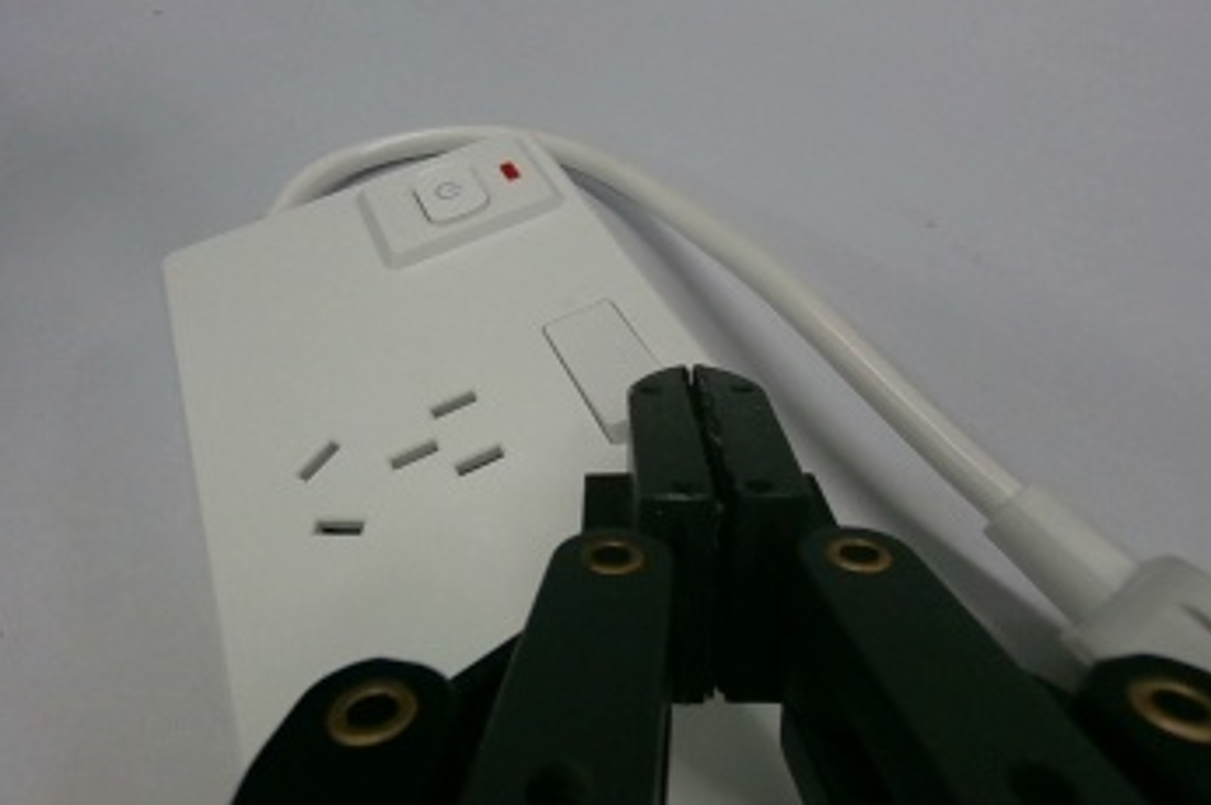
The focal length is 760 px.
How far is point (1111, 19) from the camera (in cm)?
23.0
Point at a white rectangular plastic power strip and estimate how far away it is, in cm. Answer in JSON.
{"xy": [320, 474], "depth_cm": 12.0}
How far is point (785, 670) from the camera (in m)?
0.075
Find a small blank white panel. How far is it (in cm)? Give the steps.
Position in the image: (593, 365)
Edges: (580, 387), (645, 346)
Span in pixels = √((645 - 580)² + (387 - 346)²) = 77 px
Real span ≈ 1.3 cm
Depth = focal length · real span / span in pixels = 760 · 1.3 / 77 = 12.8 cm
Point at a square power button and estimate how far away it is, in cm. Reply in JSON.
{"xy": [442, 204], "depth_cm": 15.5}
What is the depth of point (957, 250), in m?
0.173
